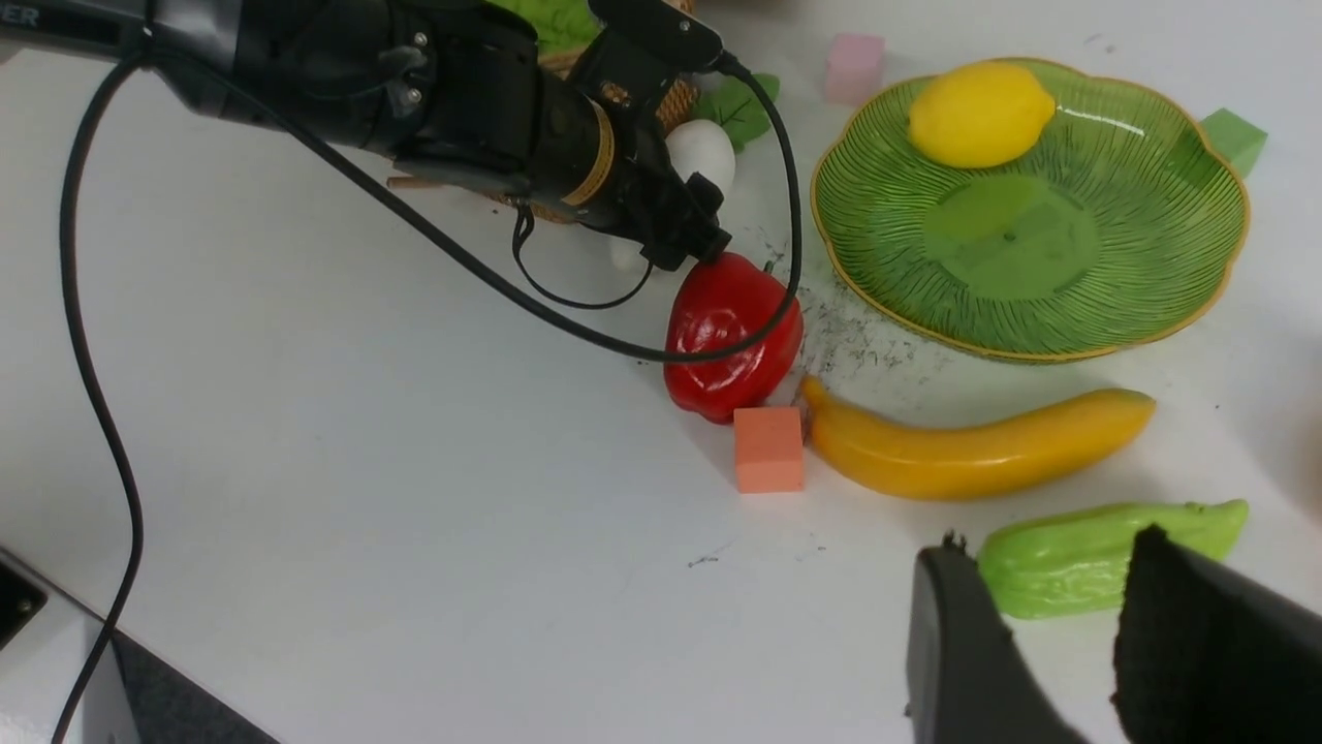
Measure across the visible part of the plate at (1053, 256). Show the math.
Actual span ≈ 24.5 cm
Edge pixels: (822, 158), (1232, 263)
Apparent span = √((1232 − 822)² + (263 − 158)²) = 423 px
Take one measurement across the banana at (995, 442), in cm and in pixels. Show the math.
Actual span ≈ 16.0 cm
Edge pixels: (810, 435), (1120, 448)
Apparent span = √((1120 − 810)² + (448 − 435)²) = 310 px
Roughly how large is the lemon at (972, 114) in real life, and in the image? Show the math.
Actual span ≈ 8.9 cm
Edge pixels: (909, 114), (1052, 114)
Apparent span = 1052 − 909 = 143 px
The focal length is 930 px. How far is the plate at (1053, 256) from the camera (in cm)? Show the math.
Distance from the camera = focal length × actual span / apparent span = 930 × 24.5 / 423 = 53.9 cm
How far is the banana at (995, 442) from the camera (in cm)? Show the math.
Distance from the camera = focal length × actual span / apparent span = 930 × 16.0 / 310 = 48.0 cm
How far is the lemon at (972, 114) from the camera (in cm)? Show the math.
Distance from the camera = focal length × actual span / apparent span = 930 × 8.9 / 143 = 57.9 cm
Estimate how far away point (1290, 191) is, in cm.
59.4
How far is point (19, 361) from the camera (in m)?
0.648
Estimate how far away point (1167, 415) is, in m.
0.514
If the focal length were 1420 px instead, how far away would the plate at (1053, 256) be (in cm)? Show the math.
Distance from the camera = focal length × actual span / apparent span = 1420 × 24.5 / 423 = 82.2 cm
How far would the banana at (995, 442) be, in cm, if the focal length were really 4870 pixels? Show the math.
Distance from the camera = focal length × actual span / apparent span = 4870 × 16.0 / 310 = 251.4 cm
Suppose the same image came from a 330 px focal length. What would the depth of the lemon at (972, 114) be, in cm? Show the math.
Distance from the camera = focal length × actual span / apparent span = 330 × 8.9 / 143 = 20.5 cm
